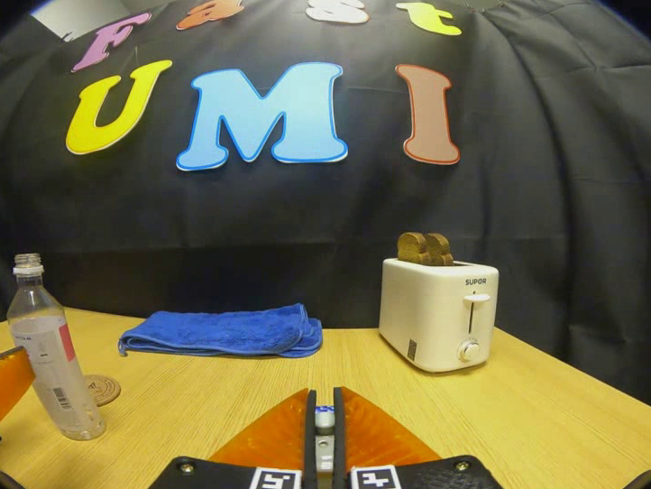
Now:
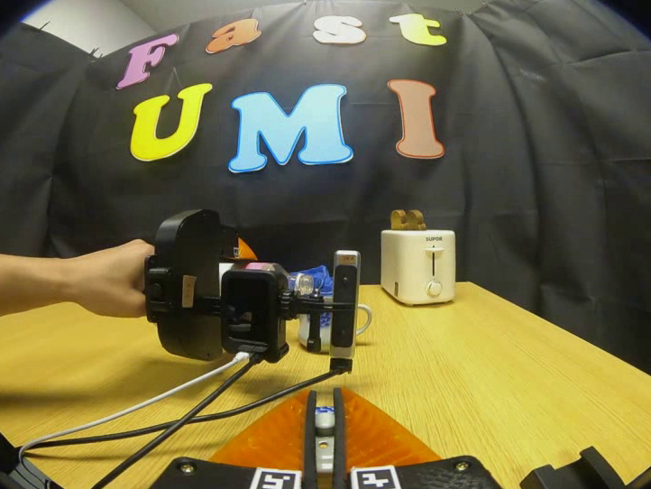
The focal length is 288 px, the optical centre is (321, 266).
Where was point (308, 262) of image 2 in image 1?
[279, 299]
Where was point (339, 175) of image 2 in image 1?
[326, 179]
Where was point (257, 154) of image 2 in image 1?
[215, 146]
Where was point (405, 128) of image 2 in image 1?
[414, 123]
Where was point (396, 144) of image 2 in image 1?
[403, 143]
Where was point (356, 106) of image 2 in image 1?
[354, 91]
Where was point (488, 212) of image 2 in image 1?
[509, 235]
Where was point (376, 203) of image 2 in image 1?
[374, 219]
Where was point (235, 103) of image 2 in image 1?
[196, 81]
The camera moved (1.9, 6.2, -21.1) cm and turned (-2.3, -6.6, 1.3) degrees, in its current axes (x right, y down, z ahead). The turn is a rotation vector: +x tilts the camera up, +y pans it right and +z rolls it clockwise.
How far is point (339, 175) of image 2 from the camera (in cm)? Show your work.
Same point in image 1: (326, 179)
Lens distortion: too large to triangulate
Estimated depth: about 72.8 cm
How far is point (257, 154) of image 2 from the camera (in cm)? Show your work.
Same point in image 1: (215, 146)
Lens distortion: too large to triangulate
Estimated depth: about 72.1 cm
